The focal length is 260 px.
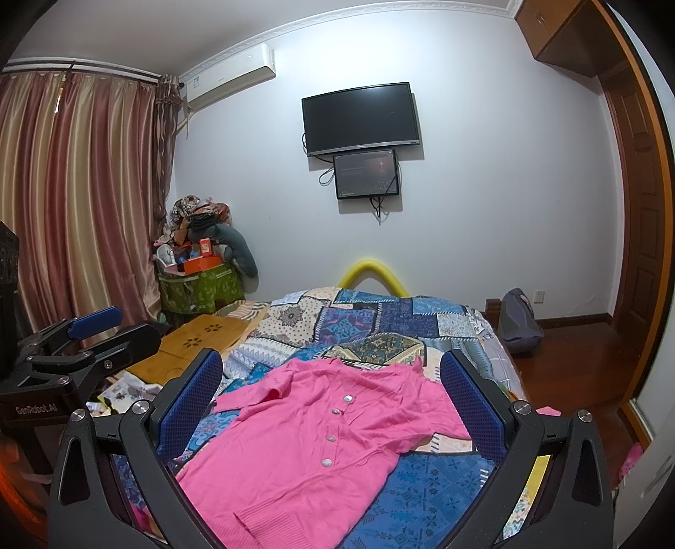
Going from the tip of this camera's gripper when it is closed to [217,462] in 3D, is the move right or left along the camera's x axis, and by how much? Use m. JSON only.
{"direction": "left", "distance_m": 0.157}

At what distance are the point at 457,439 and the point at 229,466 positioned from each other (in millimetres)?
350

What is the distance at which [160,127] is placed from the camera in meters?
1.629

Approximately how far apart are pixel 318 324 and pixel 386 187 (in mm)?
1004

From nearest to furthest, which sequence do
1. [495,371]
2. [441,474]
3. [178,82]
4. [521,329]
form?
[441,474] < [495,371] < [521,329] < [178,82]

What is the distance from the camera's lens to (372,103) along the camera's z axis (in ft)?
4.423

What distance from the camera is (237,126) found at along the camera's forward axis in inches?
67.12

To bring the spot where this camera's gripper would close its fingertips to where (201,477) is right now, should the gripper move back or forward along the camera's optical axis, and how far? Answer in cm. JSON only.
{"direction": "forward", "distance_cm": 10.9}

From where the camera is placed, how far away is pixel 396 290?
168.5 centimetres

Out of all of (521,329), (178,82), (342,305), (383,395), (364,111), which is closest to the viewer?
(383,395)

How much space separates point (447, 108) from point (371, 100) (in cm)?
49.5

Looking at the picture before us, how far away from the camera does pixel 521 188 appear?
1283 mm

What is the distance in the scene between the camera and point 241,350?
76.2 cm

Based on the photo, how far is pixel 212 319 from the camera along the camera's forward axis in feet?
3.598

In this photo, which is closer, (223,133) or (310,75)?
(310,75)

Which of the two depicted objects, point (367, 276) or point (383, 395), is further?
point (367, 276)

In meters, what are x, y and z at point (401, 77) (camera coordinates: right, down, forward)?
(0.473, -1.344, 1.291)

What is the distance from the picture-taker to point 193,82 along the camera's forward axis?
5.067ft

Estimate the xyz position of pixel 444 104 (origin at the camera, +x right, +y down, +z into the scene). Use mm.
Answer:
(736, -1126, 1278)

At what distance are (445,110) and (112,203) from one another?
7.733 ft

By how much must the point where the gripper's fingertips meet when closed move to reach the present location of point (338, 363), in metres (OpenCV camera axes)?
(0.018, 0.142, 0.406)

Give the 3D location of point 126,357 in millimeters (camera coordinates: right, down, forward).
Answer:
(-105, 40, 100)

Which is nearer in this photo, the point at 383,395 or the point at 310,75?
the point at 383,395

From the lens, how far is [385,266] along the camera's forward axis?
1.696 meters

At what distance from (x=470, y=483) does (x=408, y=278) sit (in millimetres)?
1499

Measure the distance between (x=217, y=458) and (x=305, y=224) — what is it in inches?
64.15

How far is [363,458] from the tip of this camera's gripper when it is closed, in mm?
275
